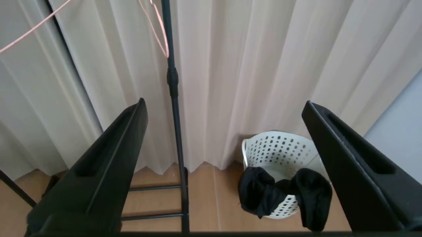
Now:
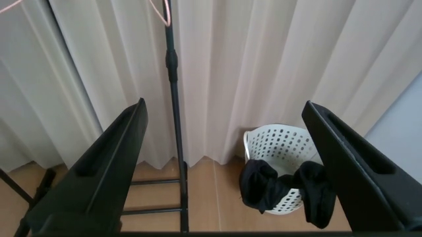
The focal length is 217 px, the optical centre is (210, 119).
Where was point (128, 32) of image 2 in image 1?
[131, 48]
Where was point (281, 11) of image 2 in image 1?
[277, 27]
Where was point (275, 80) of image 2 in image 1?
[271, 90]
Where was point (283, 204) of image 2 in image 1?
[281, 209]
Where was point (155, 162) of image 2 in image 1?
[156, 167]
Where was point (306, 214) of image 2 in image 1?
[303, 219]
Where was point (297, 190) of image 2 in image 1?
[293, 196]
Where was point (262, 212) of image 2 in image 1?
[260, 217]
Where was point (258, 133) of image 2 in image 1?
[256, 140]
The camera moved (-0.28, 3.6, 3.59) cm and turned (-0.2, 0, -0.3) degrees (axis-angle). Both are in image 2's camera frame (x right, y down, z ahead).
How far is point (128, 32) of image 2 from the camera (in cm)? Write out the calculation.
Same point in image 1: (131, 48)
Lens distortion: small
Without the rotation = (131, 48) rotated by (0.2, 0, 0.3) degrees = (131, 47)
Parallax in y = 47 - 32 = 15 px
Pixels from centre = 47 - 119 = -72 px
Depth = (focal length × move down - pixels from centre × move ahead) / parallax = (217 × 3.6 - (-72) × 3.59) / 15 = (781.2 - (-258.48)) / 15 = 1039.68 / 15 = 69.3 cm
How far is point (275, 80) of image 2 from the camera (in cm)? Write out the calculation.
Same point in image 1: (271, 90)
Lens distortion: small
Without the rotation = (271, 90) rotated by (0.2, 0, 0.3) degrees = (271, 90)
Parallax in y = 90 - 80 = 10 px
Pixels from centre = 90 - 119 = -29 px
Depth = (focal length × move down - pixels from centre × move ahead) / parallax = (217 × 3.6 - (-29) × 3.59) / 10 = (781.2 - (-104.11)) / 10 = 885.31 / 10 = 88.5 cm
